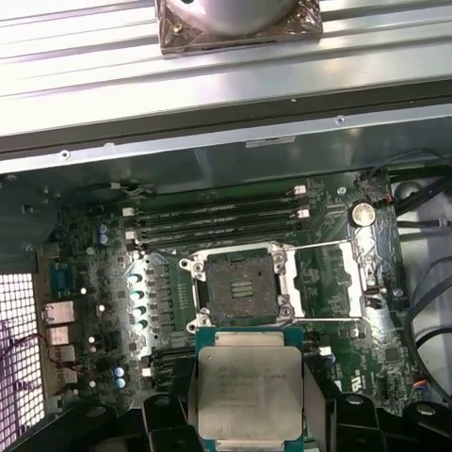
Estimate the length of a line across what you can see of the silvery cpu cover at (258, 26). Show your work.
Real size ≈ 15.7 cm
Opposite edges: (159, 26), (322, 26)
Size in the image = 322 − 159 = 163 px
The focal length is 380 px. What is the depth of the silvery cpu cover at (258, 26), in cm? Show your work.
Distance from the camera = focal length × real size ÷ size in the image = 380 × 15.7 ÷ 163 = 36.6 cm
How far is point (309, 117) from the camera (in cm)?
18.5
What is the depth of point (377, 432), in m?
0.097
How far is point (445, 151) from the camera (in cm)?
30.3
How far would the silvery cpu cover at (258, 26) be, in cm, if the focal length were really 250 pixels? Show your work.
Distance from the camera = focal length × real size ÷ size in the image = 250 × 15.7 ÷ 163 = 24.1 cm
